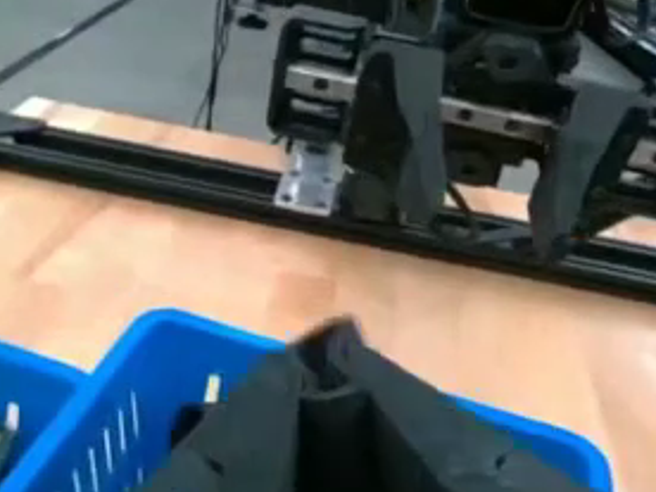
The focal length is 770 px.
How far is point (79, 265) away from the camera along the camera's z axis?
564 millimetres

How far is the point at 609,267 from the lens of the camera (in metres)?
0.679

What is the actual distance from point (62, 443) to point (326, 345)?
0.240 ft

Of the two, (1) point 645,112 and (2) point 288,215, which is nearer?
(1) point 645,112

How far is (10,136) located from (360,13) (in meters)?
0.482

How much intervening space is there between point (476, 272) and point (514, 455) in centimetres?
59.6

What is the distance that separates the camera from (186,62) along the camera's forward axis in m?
3.551

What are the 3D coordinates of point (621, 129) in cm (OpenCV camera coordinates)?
(10.9, -4.4, 30.0)

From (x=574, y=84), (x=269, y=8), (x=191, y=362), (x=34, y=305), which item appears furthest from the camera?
(x=269, y=8)

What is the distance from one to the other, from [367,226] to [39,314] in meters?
0.285

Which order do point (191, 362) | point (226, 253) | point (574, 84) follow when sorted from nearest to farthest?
1. point (191, 362)
2. point (574, 84)
3. point (226, 253)

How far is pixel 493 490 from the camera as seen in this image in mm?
67

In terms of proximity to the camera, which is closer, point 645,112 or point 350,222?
point 645,112

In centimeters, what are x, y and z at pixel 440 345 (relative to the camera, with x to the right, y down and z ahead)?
(7.9, 7.1, 56.0)

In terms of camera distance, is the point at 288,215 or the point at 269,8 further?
the point at 269,8

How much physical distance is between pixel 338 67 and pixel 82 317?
0.281 meters

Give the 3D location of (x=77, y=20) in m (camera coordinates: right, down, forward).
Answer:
(-1.282, -1.152, 3.802)

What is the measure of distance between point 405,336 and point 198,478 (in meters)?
0.503

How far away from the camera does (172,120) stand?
9.708 ft

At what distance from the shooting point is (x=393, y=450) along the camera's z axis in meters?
0.083

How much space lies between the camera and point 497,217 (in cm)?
71.8

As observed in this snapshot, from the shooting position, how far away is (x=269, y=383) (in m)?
0.092

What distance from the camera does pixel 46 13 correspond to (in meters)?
3.844
